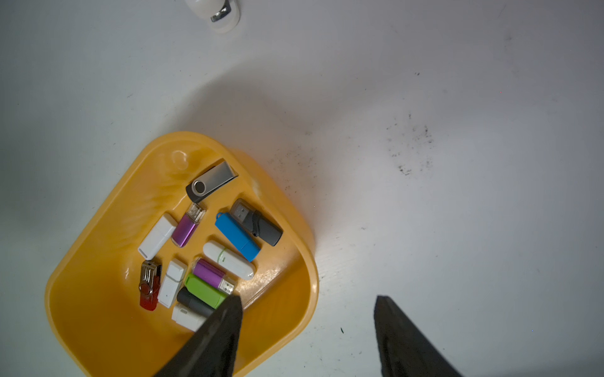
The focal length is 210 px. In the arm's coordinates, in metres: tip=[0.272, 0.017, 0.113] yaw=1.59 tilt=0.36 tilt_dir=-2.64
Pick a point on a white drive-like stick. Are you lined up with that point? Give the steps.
White drive-like stick: pixel (219, 13)
Where the gripper would land: (313, 262)
Error right in the image ~ -0.085 m
Error up in the image ~ 0.168 m
Image right, in the arm's axes = (cos(yaw), sin(yaw)) = (cos(1.59), sin(1.59)) = (-0.019, 1.000)
Image up, in the arm's axes = (-sin(yaw), cos(yaw)) = (-1.000, -0.019)
Move = error right * image right + error up * image up = -0.085 * (-0.019, 1.000) + 0.168 * (-1.000, -0.019) = (-0.166, -0.088) m
New position = tip + move = (0.272, 0.017) + (-0.166, -0.088) = (0.106, -0.071) m
Distance to move = sqrt((-0.166)**2 + (-0.088)**2) = 0.188 m
Lined up (within 0.02 m)? 0.188 >= 0.02, so no
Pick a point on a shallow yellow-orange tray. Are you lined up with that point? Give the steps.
Shallow yellow-orange tray: pixel (107, 234)
Where the gripper would land: (313, 262)
Error right in the image ~ -0.189 m
Error up in the image ~ -0.004 m
Image right, in the arm's axes = (cos(yaw), sin(yaw)) = (cos(1.59), sin(1.59)) = (-0.019, 1.000)
Image up, in the arm's axes = (-sin(yaw), cos(yaw)) = (-1.000, -0.019)
Move = error right * image right + error up * image up = -0.189 * (-0.019, 1.000) + (-0.004) * (-1.000, -0.019) = (0.008, -0.189) m
New position = tip + move = (0.272, 0.017) + (0.008, -0.189) = (0.280, -0.172) m
Distance to move = sqrt(0.008**2 + (-0.189)**2) = 0.189 m
Lined up (within 0.02 m)? 0.189 >= 0.02, so no
